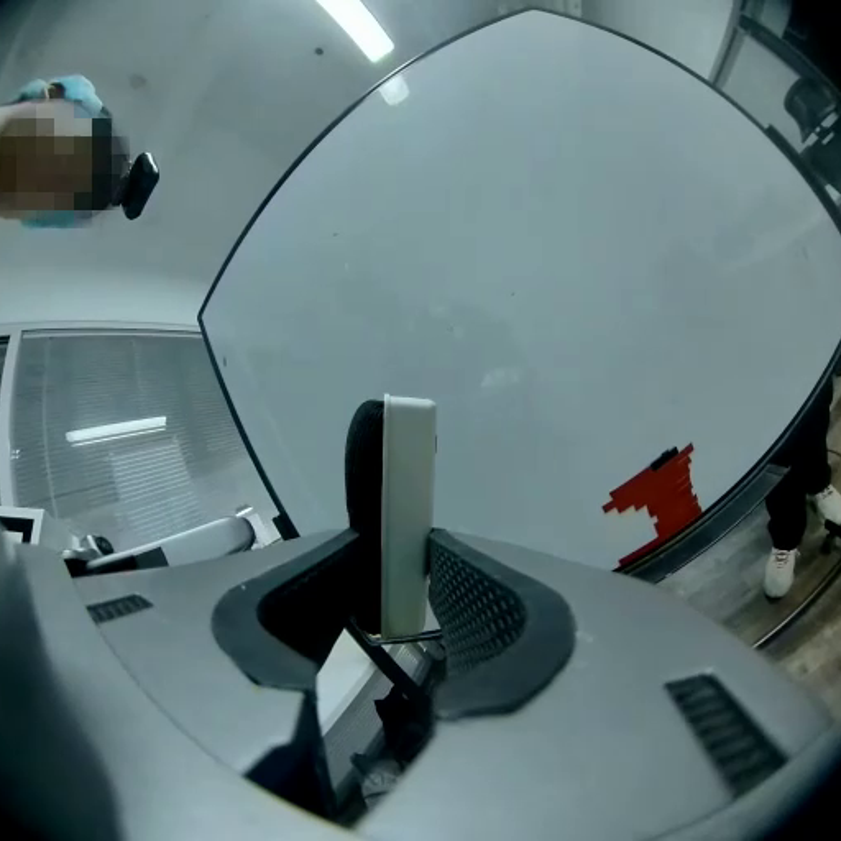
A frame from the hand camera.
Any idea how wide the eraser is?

2.2 cm

